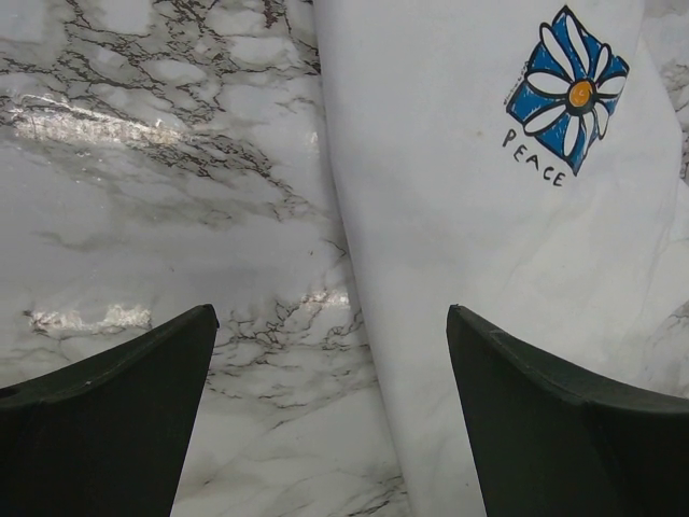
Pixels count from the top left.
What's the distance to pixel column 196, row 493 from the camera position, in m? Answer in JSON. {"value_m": 0.244}
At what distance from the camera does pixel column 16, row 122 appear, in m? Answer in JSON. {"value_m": 0.179}
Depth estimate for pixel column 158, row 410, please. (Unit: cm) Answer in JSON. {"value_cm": 10.6}
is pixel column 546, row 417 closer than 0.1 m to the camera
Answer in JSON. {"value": true}
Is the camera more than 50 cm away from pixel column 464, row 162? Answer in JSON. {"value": false}
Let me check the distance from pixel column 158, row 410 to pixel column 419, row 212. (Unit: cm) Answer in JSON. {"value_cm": 17.4}
